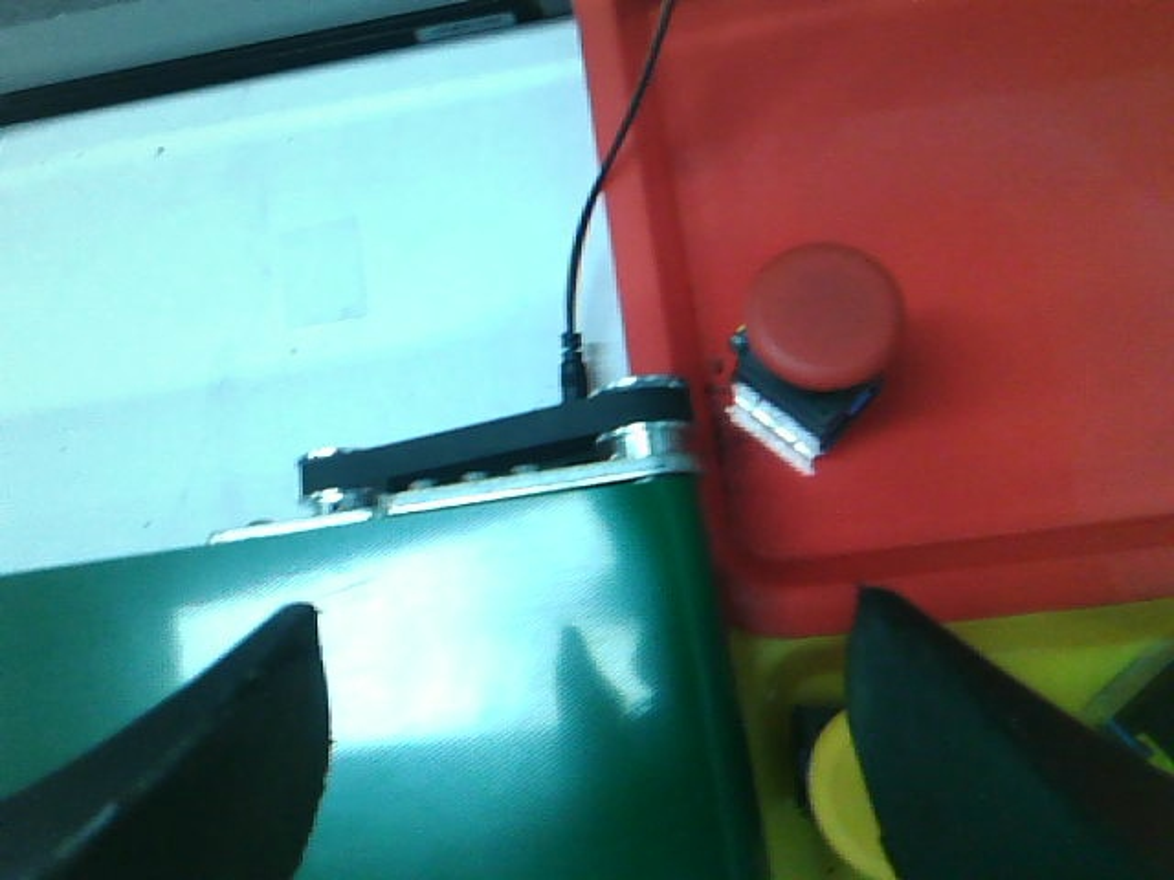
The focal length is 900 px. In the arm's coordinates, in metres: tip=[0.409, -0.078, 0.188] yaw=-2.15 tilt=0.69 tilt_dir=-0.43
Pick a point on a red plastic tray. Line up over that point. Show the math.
Red plastic tray: at (984, 145)
Spot straight below the gripper: (656, 689)
Error right in the image ≈ 0.113 m
Error up in the image ≈ 0.176 m
Image right, in the arm's axes = (cos(yaw), sin(yaw)) = (cos(-2.15), sin(-2.15)) = (-0.547, -0.837)
Image up, in the arm's axes = (-sin(yaw), cos(yaw)) = (0.837, -0.547)
Move = error right × image right + error up × image up = 0.113 × (-0.547, -0.837) + 0.176 × (0.837, -0.547) = (0.086, -0.191) m
New position = tip + move = (0.409, -0.078) + (0.086, -0.191) = (0.495, -0.269) m
Distance to move = √(0.086² + (-0.191)²) = 0.209 m
Lined up before the move (within 0.02 m)? 0.209 ≥ 0.02, so no
